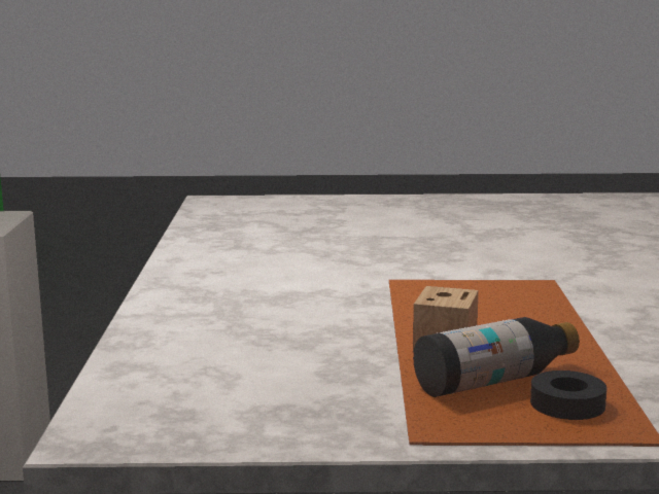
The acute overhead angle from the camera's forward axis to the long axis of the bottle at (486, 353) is 63°.
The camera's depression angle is 15°.
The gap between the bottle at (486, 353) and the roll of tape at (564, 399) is 1.5 cm.
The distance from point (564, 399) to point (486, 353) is 8.0 cm.
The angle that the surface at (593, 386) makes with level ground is 1°.
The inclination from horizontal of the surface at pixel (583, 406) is 90°.
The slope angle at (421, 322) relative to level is 90°.
